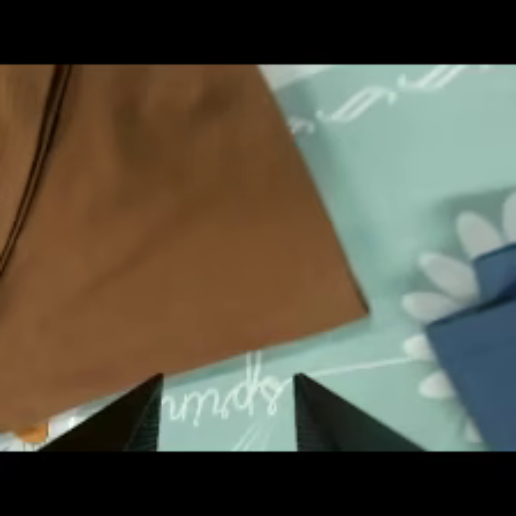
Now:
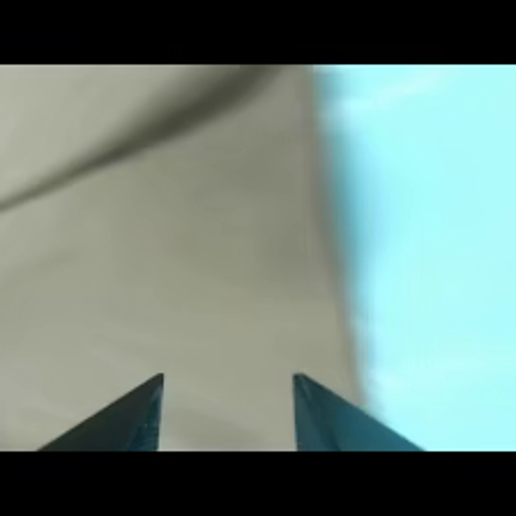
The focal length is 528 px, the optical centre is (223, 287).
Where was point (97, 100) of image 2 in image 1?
out of view
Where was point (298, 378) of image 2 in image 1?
on the gripper
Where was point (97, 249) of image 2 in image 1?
out of view
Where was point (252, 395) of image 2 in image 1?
hidden
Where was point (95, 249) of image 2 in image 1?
out of view
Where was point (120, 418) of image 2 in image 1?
on the gripper
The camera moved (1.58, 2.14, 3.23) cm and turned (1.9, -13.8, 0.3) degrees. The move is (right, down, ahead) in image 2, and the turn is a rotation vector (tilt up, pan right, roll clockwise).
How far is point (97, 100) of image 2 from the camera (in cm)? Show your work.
In image 1: out of view, so can't triangulate
Depth ≈ 30.6 cm
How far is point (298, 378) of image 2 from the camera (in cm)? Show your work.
In image 1: it moves with the camera, so can't triangulate
Depth ≈ 19.1 cm
